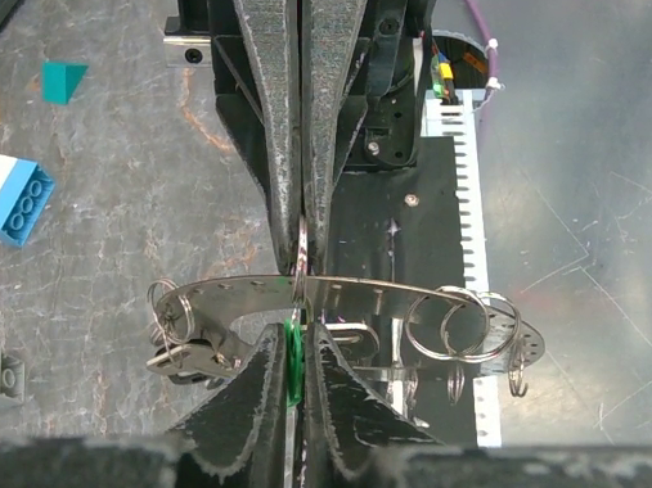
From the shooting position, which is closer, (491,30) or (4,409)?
(4,409)

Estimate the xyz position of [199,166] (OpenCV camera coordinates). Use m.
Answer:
(-0.106, -0.065, 0.466)

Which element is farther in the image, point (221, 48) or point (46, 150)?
point (46, 150)

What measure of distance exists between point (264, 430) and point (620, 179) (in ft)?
1.43

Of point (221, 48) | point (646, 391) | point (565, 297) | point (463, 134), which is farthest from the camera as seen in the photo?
point (463, 134)

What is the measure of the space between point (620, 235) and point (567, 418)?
14.4cm

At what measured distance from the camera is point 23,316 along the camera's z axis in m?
0.41

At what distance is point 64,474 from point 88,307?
0.42m

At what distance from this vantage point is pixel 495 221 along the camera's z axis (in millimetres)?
427

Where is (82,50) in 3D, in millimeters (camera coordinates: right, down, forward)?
(-237, -188, 536)

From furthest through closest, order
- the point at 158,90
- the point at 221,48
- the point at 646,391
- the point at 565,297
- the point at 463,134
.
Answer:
the point at 158,90, the point at 463,134, the point at 565,297, the point at 646,391, the point at 221,48

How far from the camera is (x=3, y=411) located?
0.38 meters

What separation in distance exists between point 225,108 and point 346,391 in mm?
121

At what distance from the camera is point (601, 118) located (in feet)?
1.52

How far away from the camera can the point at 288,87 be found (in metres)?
0.14

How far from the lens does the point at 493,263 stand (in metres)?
0.41

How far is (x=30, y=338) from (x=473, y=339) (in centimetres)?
35.5

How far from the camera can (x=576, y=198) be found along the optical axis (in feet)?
1.42

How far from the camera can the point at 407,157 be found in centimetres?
44.7

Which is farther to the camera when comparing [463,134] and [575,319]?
[463,134]

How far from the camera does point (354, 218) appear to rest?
434 millimetres

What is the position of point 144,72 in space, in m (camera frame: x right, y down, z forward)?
(-0.170, -0.160, 0.519)

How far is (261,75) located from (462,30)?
43.1cm
